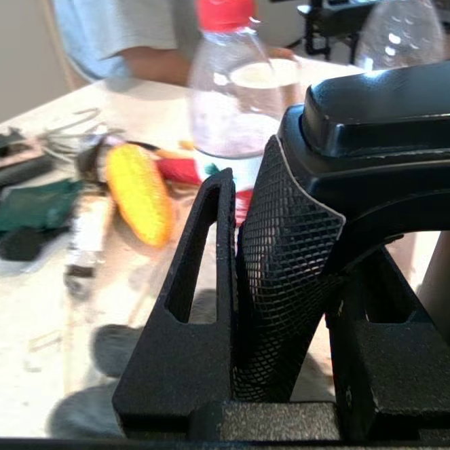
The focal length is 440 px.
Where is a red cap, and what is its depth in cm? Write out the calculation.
Position in the image: (226, 3)
Endpoints: (198, 11), (254, 6)
Apparent span = √((254 - 198)² + (11 - 6)²) = 56 px
True span ≈ 3.2 cm
Distance = focal length × true span / apparent span = 440 × 3.2 / 56 = 25.1 cm
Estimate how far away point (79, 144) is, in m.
0.52
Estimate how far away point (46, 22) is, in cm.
161.9
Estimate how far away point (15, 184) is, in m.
0.51
